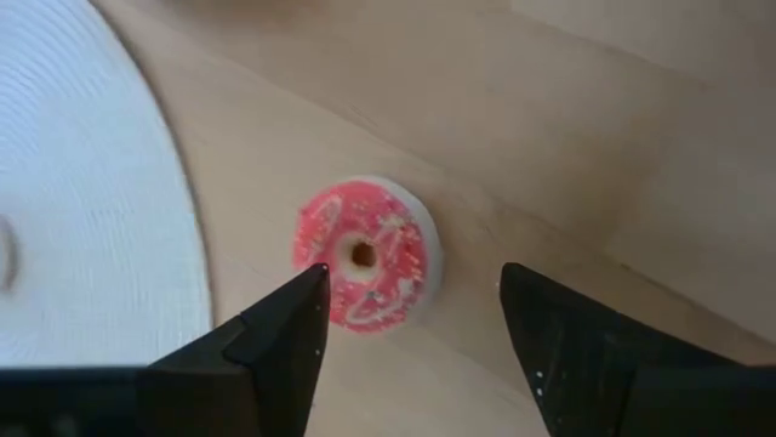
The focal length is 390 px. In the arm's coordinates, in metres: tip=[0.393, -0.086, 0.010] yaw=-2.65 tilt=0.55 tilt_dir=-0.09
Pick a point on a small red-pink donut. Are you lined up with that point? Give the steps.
Small red-pink donut: at (361, 254)
Where the gripper would land: (428, 284)
Offset right in the picture ≈ -0.024 m
Offset up in the picture ≈ 0.006 m
Picture right, in the arm's axes = (cos(yaw), sin(yaw)) = (cos(-2.65), sin(-2.65)) = (-0.882, -0.472)
Picture up, in the arm's axes = (-sin(yaw), cos(yaw)) = (0.472, -0.882)
Move = offset right × picture right + offset up × picture up = -0.024 × (-0.882, -0.472) + 0.006 × (0.472, -0.882) = (0.024, 0.006) m
New position = tip + move = (0.393, -0.086) + (0.024, 0.006) = (0.417, -0.080) m
Distance to move = √(0.024² + 0.006²) = 0.025 m
Lined up (within 0.02 m)? 0.025 ≥ 0.02, so no
